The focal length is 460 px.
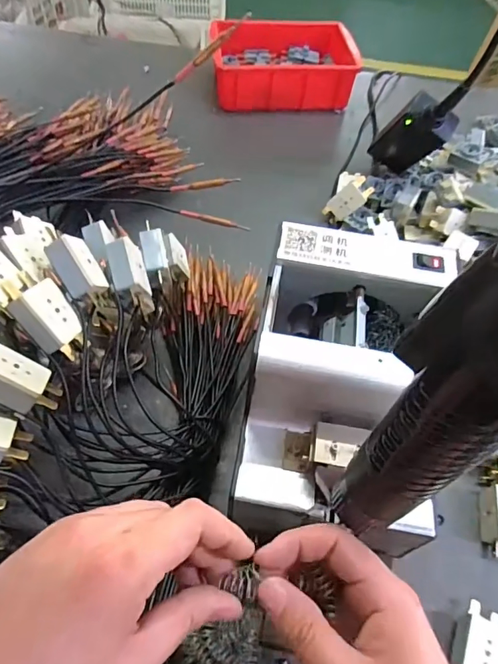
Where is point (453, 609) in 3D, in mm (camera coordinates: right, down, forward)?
(143, 193, 319)

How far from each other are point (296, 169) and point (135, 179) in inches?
11.99

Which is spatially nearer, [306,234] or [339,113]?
[306,234]

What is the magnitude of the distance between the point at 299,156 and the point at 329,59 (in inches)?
5.98

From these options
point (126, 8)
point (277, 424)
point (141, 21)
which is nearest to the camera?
point (277, 424)

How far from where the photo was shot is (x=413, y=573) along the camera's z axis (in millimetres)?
332

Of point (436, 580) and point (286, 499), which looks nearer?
point (286, 499)

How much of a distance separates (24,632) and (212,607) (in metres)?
0.08

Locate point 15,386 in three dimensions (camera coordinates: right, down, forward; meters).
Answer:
(-0.127, 0.030, 0.250)

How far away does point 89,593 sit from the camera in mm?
174

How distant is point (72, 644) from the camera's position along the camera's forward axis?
0.17m

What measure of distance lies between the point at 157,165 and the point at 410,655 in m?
0.49

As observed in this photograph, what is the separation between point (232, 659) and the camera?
28.7 cm

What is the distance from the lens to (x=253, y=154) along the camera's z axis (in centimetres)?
70.0

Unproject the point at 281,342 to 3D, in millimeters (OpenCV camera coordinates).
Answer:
(19, 6, 264)

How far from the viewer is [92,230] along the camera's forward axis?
13.64 inches

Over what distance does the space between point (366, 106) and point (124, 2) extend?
68.95 inches

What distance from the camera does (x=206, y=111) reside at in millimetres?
661

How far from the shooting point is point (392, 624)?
204 millimetres

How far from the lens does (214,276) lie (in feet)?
1.46

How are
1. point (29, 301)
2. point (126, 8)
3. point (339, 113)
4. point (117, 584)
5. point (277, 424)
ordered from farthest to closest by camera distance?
point (126, 8), point (339, 113), point (277, 424), point (29, 301), point (117, 584)

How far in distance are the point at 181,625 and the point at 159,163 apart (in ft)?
1.48
